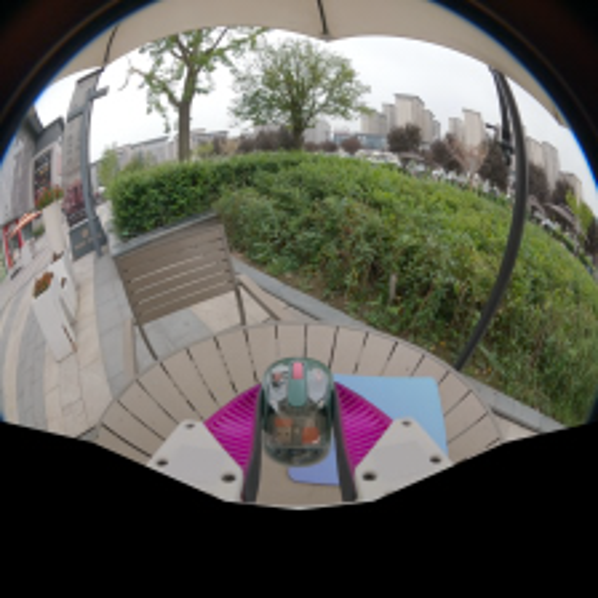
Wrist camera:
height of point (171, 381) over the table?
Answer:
Relative to the table, the height of point (171, 381) is 0.000 metres.
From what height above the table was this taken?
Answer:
The lens's height over the table is 0.365 metres.
